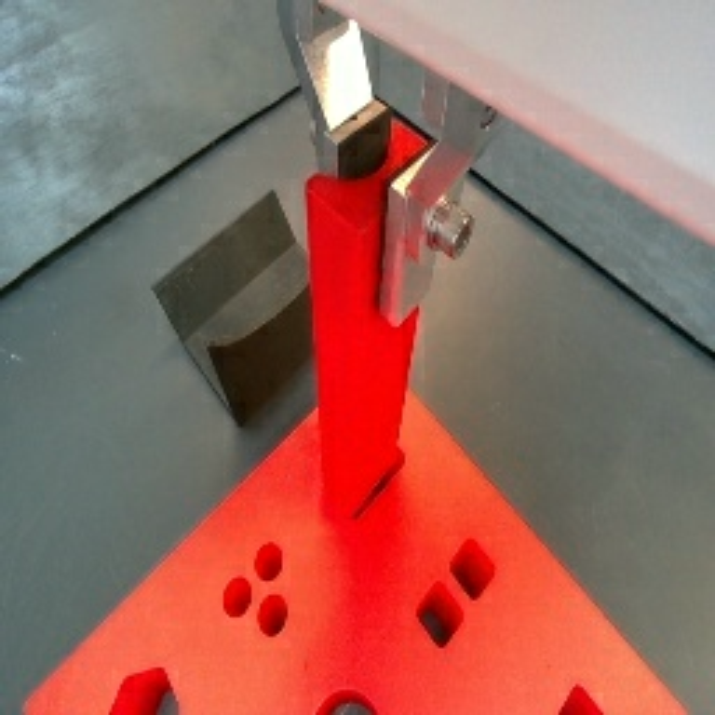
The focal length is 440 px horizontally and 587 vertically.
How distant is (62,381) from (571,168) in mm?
443

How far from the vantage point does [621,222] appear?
0.357 metres

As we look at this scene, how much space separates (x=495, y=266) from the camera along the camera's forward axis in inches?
14.86

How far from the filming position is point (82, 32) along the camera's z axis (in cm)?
39.8

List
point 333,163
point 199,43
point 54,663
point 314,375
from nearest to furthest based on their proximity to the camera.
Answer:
point 333,163, point 54,663, point 314,375, point 199,43

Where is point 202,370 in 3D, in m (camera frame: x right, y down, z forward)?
(-0.113, 0.006, 0.337)

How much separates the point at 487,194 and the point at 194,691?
0.379 meters

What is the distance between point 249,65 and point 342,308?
418 mm

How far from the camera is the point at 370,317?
15.2cm

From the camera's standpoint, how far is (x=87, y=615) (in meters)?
0.267

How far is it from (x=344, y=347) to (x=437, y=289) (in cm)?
22.9

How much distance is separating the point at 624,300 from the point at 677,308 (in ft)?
0.118

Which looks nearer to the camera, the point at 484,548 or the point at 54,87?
the point at 484,548

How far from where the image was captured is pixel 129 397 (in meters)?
0.334

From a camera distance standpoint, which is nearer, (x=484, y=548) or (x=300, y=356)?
(x=484, y=548)

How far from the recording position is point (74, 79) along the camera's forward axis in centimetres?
39.9

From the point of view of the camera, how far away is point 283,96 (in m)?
0.503

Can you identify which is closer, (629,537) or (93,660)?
(93,660)

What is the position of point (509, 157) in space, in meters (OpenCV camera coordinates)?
(0.150, -0.142, 0.407)

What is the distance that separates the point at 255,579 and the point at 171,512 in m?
0.099

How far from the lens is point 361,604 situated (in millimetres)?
218

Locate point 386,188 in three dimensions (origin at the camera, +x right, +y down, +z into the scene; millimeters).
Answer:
(11, -39, 131)

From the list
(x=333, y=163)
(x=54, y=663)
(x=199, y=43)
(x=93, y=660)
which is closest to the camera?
(x=333, y=163)
